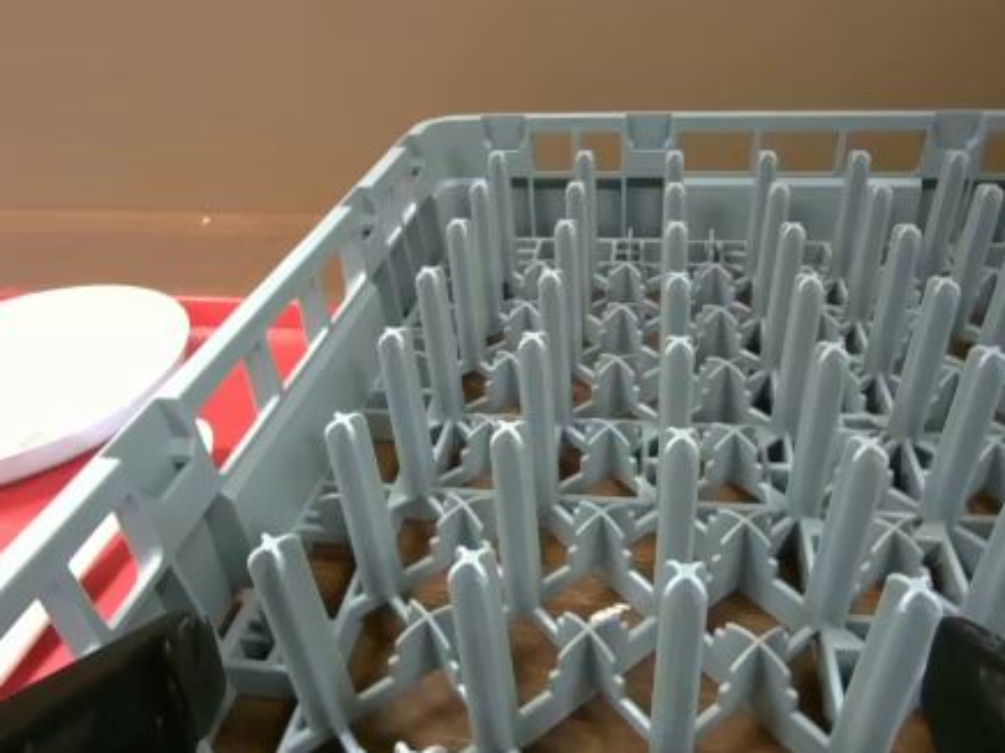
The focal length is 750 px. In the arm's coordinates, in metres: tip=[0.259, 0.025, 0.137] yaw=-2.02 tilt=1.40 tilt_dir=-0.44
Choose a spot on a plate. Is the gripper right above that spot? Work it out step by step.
Plate: at (8, 391)
Where the gripper would land: below the image
Gap right in the image ≈ -0.315 m
Gap up in the image ≈ 0.272 m
Image right, in the arm's axes = (cos(yaw), sin(yaw)) = (cos(-2.02), sin(-2.02)) = (-0.434, -0.901)
Image up, in the arm's axes = (-sin(yaw), cos(yaw)) = (0.901, -0.434)
Move = gap right · image right + gap up · image up = -0.315 · (-0.434, -0.901) + 0.272 · (0.901, -0.434) = (0.382, 0.166) m
Goal = tip + move = (0.259, 0.025) + (0.382, 0.166) = (0.641, 0.191) m
Distance to move = √(0.382² + 0.166²) = 0.417 m
Lined up (within 0.02 m)? 0.417 ≥ 0.02, so no
